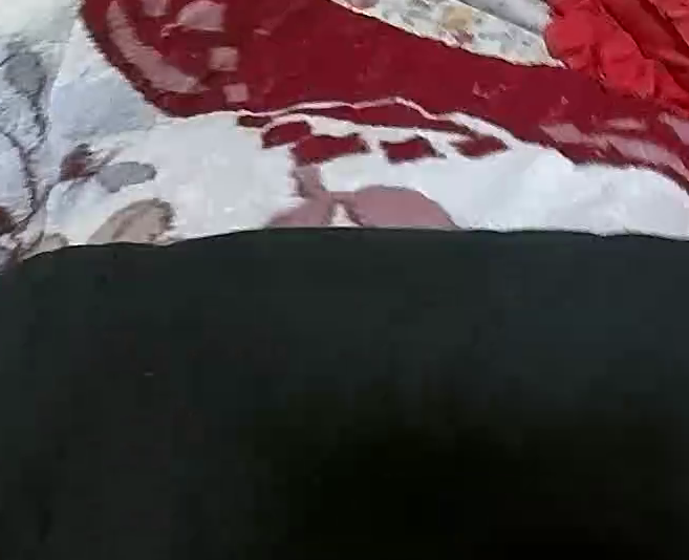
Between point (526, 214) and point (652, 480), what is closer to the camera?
point (652, 480)

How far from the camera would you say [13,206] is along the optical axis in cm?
24.8

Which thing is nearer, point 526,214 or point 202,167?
point 526,214

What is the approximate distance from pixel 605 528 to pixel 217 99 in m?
0.277

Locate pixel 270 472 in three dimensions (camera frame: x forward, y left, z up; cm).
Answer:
(12.0, 1.5, -3.6)

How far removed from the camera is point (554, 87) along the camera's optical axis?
306 mm

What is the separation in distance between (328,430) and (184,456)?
1.18 inches

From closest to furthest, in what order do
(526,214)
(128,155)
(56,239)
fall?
1. (526,214)
2. (56,239)
3. (128,155)

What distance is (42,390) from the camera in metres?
0.135

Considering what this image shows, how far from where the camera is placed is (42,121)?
0.272 m

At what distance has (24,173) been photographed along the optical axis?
25.7cm

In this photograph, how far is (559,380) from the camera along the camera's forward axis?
0.124m

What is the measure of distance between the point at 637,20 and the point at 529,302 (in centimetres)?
25.1

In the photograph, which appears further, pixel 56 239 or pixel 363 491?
pixel 56 239

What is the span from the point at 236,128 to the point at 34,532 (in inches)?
8.29

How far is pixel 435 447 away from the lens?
0.119 meters

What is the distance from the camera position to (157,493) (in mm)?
120

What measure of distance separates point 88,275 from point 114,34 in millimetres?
202

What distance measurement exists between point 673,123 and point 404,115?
0.388ft

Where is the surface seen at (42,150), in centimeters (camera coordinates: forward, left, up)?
(26.7, 13.8, 6.4)

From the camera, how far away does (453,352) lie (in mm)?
130

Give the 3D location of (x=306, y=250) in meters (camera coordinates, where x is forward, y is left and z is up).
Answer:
(0.148, 0.009, 0.007)

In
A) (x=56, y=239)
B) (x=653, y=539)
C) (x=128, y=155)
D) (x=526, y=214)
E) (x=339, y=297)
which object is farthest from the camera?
(x=128, y=155)
